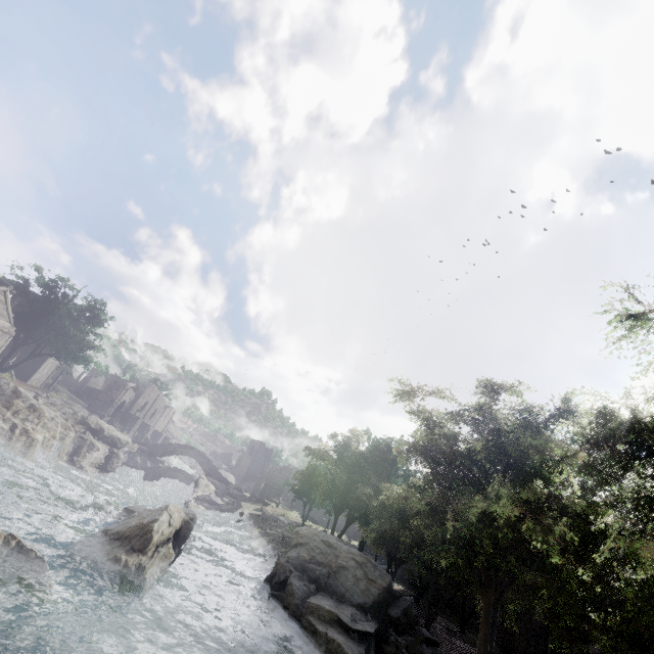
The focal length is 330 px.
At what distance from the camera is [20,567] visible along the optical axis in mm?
10594

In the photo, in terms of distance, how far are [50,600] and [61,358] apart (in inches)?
1329

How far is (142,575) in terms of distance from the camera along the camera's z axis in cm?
1338

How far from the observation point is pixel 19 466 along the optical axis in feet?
74.3

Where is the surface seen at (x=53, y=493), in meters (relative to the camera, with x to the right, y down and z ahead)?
(-18.01, 10.94, 21.55)

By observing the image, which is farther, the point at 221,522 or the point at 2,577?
the point at 221,522

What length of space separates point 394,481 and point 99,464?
99.8ft

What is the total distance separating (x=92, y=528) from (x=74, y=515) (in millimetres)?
1481

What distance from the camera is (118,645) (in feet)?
36.2

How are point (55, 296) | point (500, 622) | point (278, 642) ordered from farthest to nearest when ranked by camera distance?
point (55, 296) > point (500, 622) > point (278, 642)

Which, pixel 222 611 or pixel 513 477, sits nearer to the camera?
pixel 513 477

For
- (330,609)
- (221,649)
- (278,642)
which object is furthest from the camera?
(330,609)

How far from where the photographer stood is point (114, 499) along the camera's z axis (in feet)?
89.0

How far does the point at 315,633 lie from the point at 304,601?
208cm

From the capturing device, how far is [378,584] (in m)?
18.2

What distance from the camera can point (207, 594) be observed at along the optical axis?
56.0 ft

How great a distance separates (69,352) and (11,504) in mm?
25854

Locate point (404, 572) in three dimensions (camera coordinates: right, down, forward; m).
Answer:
(5.72, 18.23, 24.25)

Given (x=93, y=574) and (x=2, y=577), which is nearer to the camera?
(x=2, y=577)

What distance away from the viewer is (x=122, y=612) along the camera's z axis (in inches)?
505

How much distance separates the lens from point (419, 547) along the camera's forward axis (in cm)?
1995

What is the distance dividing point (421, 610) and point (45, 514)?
27.1 meters

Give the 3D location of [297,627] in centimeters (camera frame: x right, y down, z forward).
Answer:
(-135, 1391, 1511)
